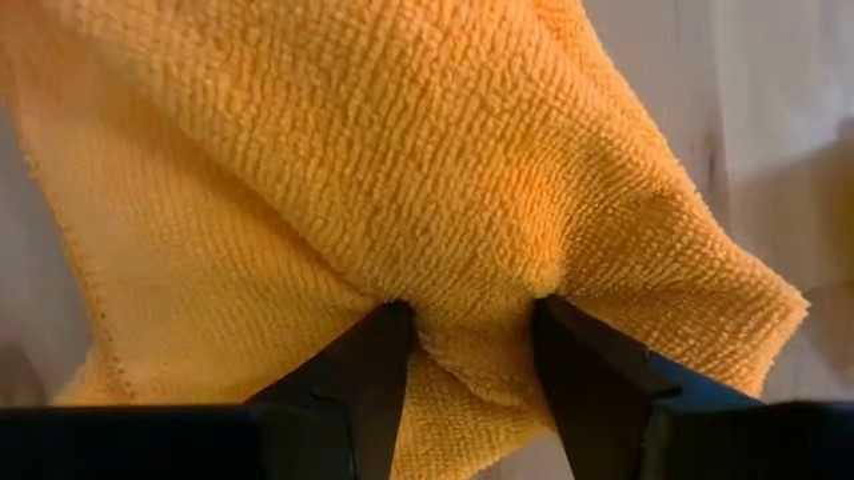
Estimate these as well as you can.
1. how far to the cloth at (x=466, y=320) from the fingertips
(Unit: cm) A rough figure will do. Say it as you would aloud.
one centimetre
